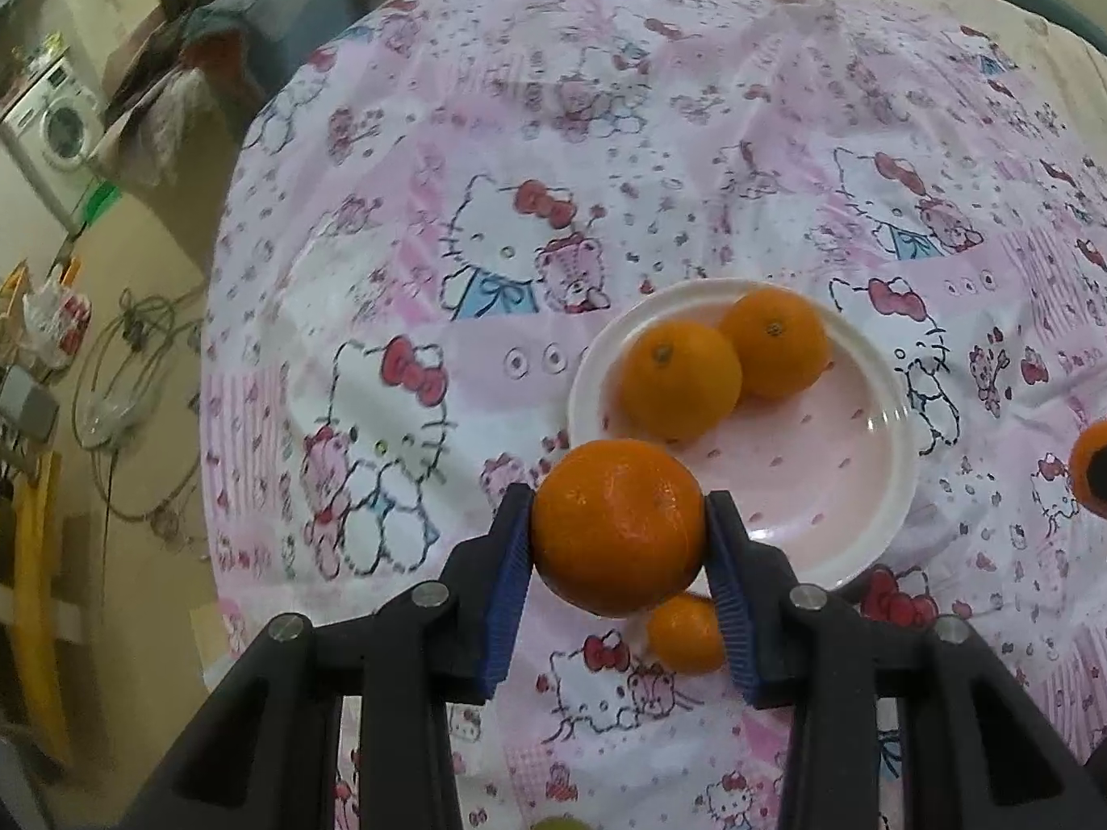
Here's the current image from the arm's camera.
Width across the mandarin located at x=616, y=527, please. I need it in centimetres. 3.8 centimetres
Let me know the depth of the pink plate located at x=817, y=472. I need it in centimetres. 26.6 centimetres
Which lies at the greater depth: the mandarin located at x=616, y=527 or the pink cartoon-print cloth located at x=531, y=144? The pink cartoon-print cloth
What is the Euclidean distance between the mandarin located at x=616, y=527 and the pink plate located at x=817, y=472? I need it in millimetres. 206 millimetres
